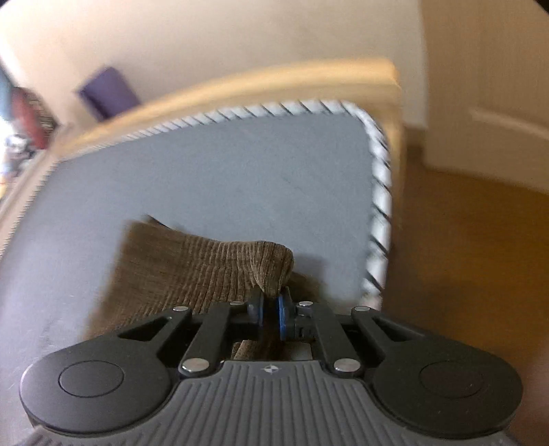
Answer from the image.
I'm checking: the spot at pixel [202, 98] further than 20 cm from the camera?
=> Yes
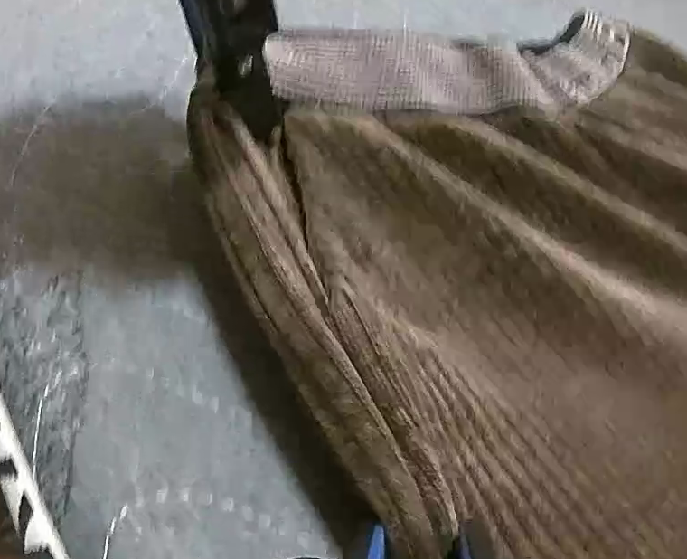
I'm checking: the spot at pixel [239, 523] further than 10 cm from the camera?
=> Yes
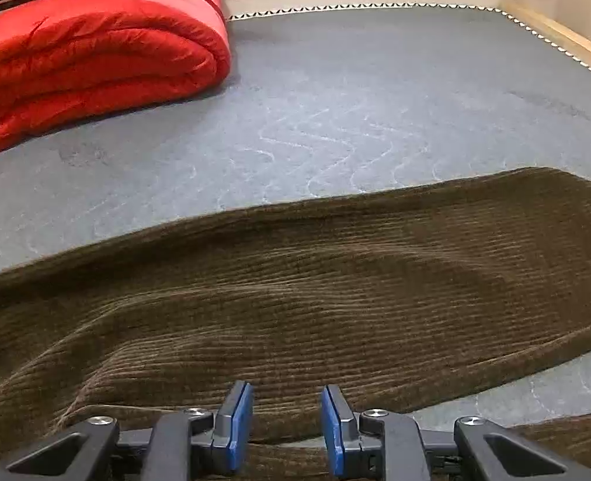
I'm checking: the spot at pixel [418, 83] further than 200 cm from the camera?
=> No
